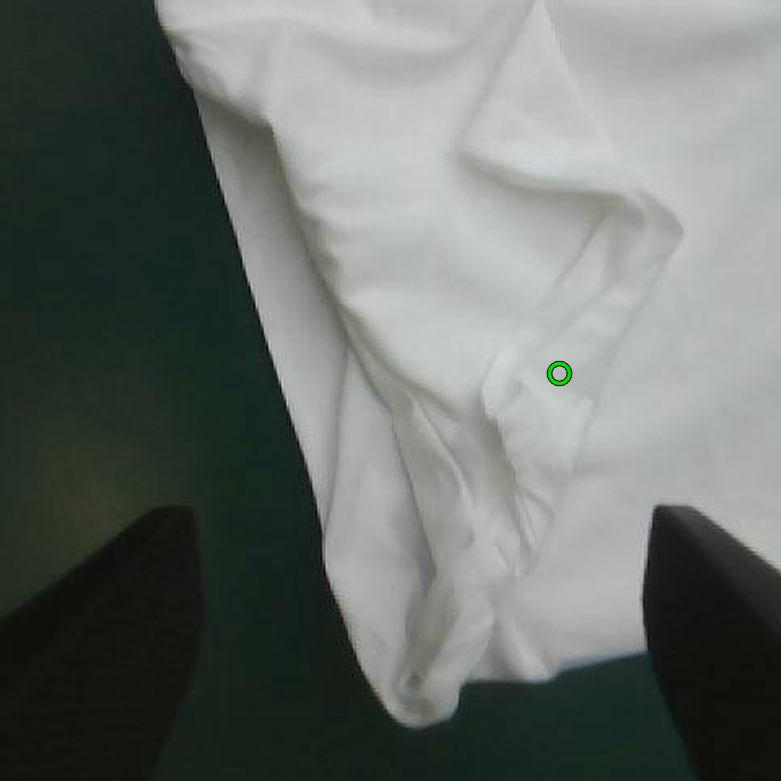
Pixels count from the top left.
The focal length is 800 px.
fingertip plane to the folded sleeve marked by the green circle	16.3 cm
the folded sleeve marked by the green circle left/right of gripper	right
